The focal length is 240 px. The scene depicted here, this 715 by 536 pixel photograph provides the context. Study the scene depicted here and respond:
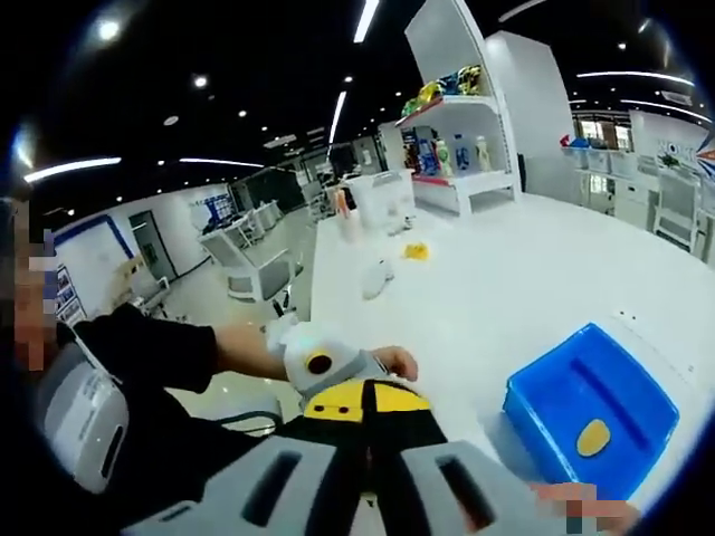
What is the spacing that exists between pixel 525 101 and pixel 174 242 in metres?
7.648

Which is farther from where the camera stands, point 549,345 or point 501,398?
point 549,345

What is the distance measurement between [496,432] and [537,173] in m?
2.781

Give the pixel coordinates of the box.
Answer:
[587, 408]

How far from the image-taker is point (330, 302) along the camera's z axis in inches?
24.33

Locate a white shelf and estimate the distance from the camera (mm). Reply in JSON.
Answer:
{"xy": [464, 140], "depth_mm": 1084}

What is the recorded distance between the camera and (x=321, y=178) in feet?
20.238

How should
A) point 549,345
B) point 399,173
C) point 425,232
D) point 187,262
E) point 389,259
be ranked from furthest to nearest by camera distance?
point 187,262, point 399,173, point 425,232, point 389,259, point 549,345

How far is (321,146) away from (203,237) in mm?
5665

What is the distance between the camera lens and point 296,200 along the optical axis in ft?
20.730

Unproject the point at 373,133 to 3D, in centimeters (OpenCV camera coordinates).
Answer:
(11.4, -379.6, 582.5)

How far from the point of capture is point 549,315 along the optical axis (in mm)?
343

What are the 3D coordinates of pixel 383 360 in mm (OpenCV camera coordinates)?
(17, 110, 268)

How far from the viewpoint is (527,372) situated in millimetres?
206

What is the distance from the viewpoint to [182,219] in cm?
486.5

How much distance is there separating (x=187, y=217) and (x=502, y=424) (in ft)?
23.904

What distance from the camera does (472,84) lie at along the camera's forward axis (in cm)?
77.4

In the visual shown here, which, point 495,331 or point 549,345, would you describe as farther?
point 495,331

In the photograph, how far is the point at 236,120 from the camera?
3.299 m
